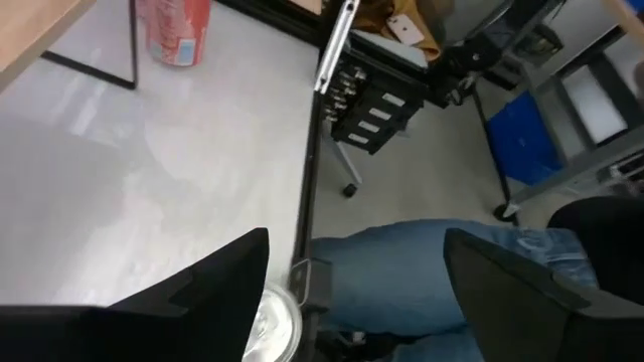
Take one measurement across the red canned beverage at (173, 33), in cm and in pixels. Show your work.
Actual size ~ 6.7 cm
Endpoints: (147, 33), (205, 33)
Size in the image = 205 - 147 = 58 px
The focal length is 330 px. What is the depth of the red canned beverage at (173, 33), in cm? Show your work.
Depth = focal length * actual size / size in the image = 330 * 6.7 / 58 = 38.1 cm
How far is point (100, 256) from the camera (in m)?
0.28
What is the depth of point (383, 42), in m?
0.71
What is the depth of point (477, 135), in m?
2.50
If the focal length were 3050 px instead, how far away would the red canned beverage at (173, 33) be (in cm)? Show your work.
Depth = focal length * actual size / size in the image = 3050 * 6.7 / 58 = 352.3 cm
